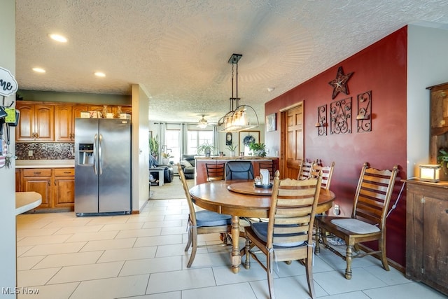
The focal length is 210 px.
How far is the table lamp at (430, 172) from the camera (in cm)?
187.5
